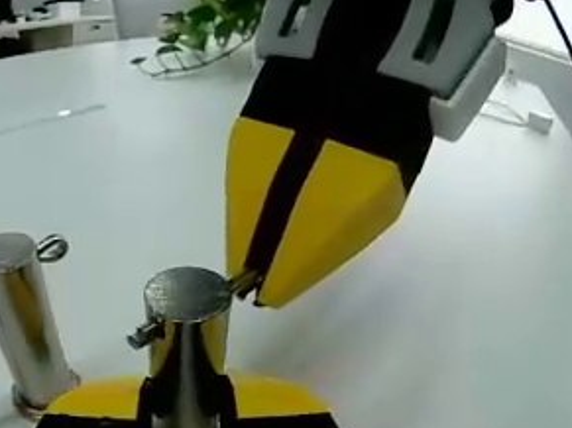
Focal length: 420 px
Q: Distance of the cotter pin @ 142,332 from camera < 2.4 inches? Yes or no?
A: No
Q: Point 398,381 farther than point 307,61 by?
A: 1.6 inches
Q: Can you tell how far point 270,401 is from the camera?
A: 3.7 inches
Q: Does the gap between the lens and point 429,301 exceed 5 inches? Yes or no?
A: Yes
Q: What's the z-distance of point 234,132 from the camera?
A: 4.7 inches
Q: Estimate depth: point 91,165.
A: 11.6 inches
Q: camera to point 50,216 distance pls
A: 8.7 inches
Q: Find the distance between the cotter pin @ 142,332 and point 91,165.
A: 9.7 inches
